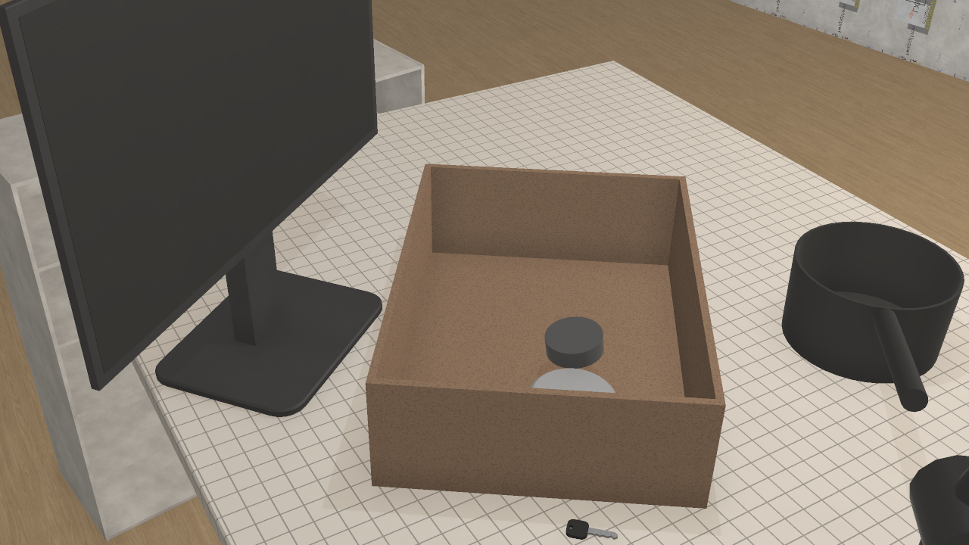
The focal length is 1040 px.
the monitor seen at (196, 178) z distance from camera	90.6 cm
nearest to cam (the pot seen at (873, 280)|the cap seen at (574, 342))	The cap
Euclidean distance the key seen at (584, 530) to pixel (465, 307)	34.6 cm
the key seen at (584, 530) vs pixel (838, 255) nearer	The key seen at (584, 530)
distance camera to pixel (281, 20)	98.4 cm
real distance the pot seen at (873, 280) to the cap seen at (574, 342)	39.4 cm
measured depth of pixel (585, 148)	150.9 cm
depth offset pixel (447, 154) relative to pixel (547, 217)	26.6 cm
